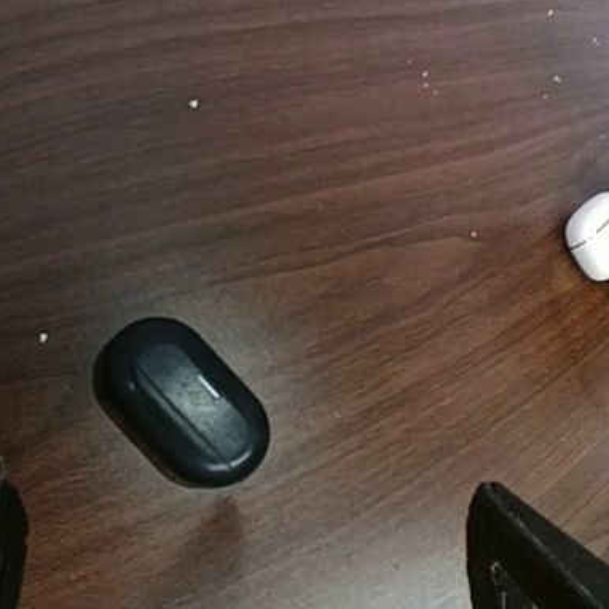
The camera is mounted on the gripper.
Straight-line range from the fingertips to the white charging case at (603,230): 275mm.
